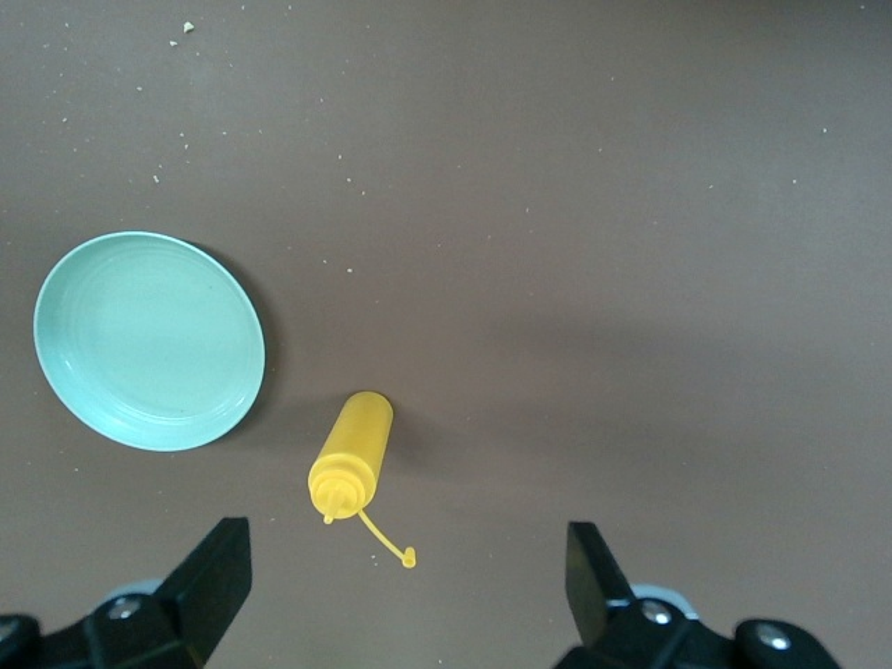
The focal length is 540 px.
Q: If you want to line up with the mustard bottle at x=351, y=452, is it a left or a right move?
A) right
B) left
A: B
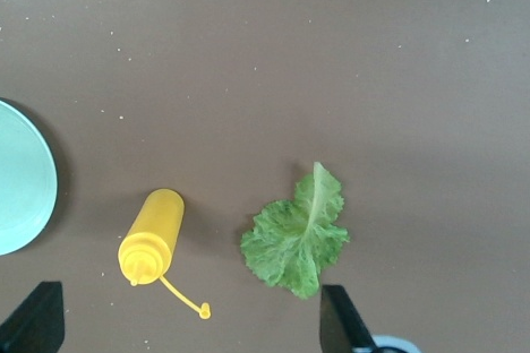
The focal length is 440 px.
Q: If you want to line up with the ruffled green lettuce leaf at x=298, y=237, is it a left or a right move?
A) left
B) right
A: B
